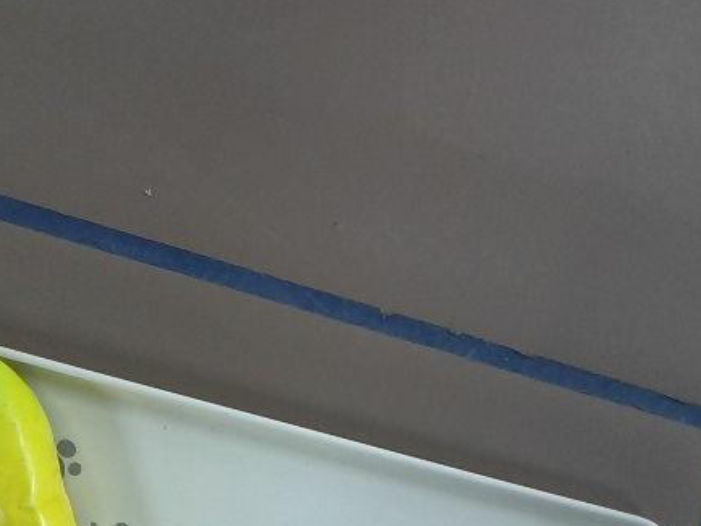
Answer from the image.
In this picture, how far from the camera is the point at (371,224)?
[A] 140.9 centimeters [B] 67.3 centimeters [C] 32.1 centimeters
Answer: [C] 32.1 centimeters
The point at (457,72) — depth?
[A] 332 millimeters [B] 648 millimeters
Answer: [A] 332 millimeters
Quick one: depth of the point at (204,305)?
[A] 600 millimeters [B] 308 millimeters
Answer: [B] 308 millimeters
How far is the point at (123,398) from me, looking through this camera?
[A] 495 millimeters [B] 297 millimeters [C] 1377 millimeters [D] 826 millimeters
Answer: [B] 297 millimeters
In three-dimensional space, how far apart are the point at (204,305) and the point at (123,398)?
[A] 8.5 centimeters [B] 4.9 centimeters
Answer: [B] 4.9 centimeters
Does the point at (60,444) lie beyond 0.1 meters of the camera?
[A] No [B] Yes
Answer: [B] Yes
